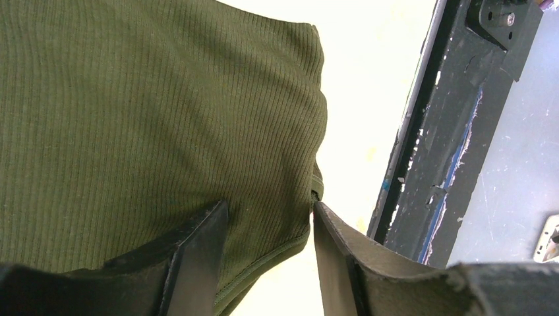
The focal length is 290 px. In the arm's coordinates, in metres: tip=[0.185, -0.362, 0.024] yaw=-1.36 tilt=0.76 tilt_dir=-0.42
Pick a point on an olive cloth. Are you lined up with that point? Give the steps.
Olive cloth: at (163, 102)
Spot straight below the gripper: (267, 204)
Error right in the image ≈ -0.046 m
Error up in the image ≈ 0.054 m
Image right, in the arm's axes = (cos(yaw), sin(yaw)) = (cos(-1.36), sin(-1.36)) = (0.209, -0.978)
Image up, in the arm's axes = (-sin(yaw), cos(yaw)) = (0.978, 0.209)
Move = error right · image right + error up · image up = -0.046 · (0.209, -0.978) + 0.054 · (0.978, 0.209) = (0.043, 0.056) m
New position = tip + move = (0.185, -0.362) + (0.043, 0.056) = (0.228, -0.306) m
Distance to move = √(0.043² + 0.056²) = 0.071 m
Lined up (within 0.02 m)? 0.071 ≥ 0.02, so no
